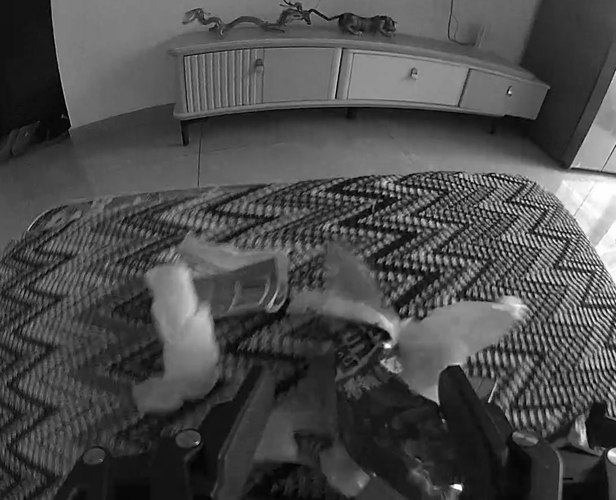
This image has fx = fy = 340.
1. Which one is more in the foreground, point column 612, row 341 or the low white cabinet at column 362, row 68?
point column 612, row 341
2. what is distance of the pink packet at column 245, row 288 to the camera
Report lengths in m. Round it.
0.19 m
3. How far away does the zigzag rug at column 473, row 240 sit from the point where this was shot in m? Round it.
0.25 m
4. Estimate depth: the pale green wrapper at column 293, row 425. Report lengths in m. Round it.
0.15 m
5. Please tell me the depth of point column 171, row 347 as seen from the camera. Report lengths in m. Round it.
0.15 m
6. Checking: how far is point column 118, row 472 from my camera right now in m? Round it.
0.06 m
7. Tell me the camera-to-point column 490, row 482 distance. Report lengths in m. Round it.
0.06 m
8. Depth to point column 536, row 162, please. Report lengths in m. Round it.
1.41 m
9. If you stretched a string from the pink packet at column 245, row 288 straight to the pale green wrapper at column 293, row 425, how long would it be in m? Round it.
0.08 m
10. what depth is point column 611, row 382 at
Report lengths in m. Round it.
0.16 m
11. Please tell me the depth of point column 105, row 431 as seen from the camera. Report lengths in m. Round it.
0.14 m
